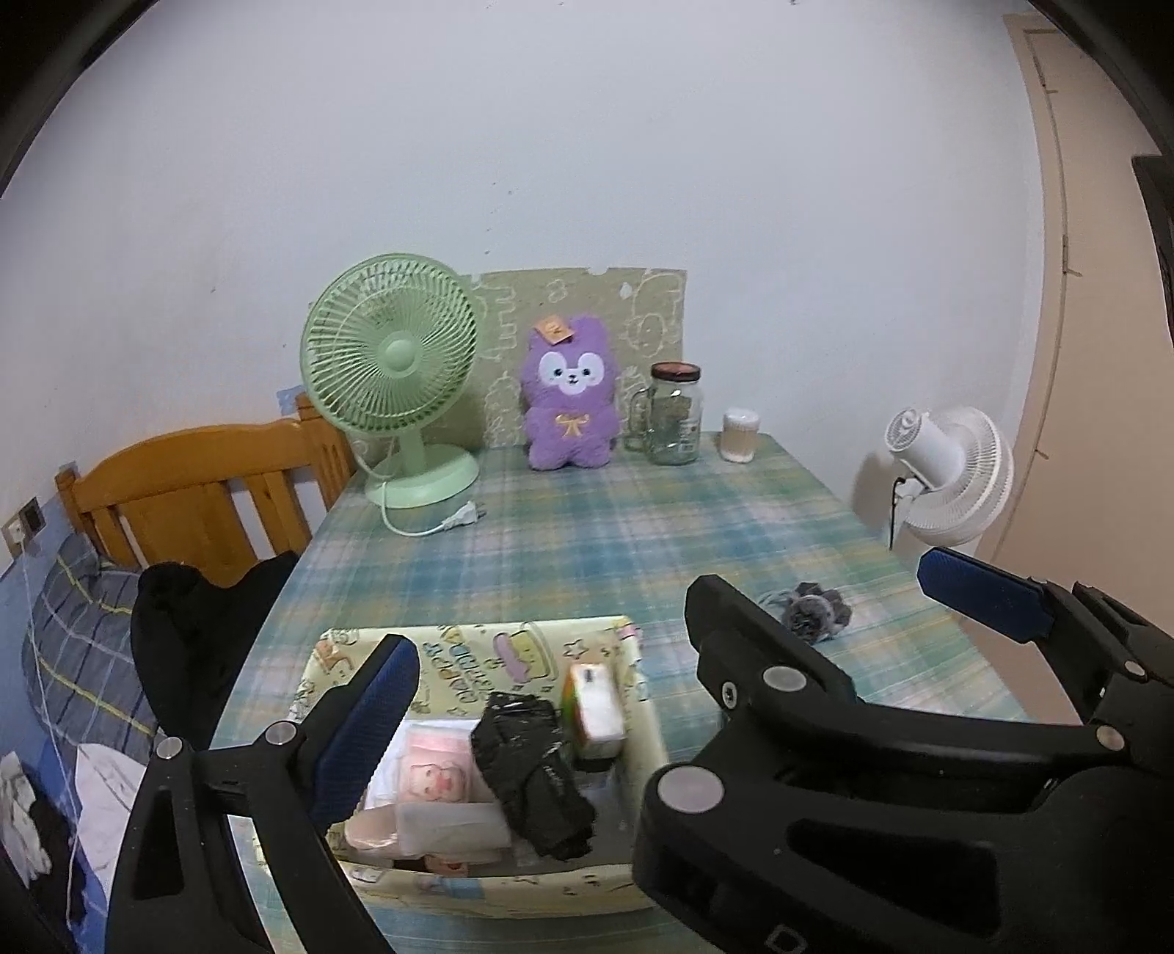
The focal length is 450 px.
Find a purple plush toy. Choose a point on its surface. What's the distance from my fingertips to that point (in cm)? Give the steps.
Where the fingertips would meet: at (591, 631), depth ≈ 13.1 cm
Purple plush toy: at (569, 379), depth ≈ 60.5 cm
Ahead = object depth − fingertip depth = 60.5 − 13.1 = 47.4 cm
Right of the fingertips ≈ -3.1 cm
Down from the fingertips ≈ -22.1 cm
Total distance = √(ahead² + right² + down²) = √(47.4² + (-3.1)² + (-22.1)²) = 52.4 cm
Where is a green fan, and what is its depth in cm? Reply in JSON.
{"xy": [389, 339], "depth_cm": 41.9}
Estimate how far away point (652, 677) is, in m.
0.34
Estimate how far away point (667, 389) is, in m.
0.61
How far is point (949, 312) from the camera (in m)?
0.68
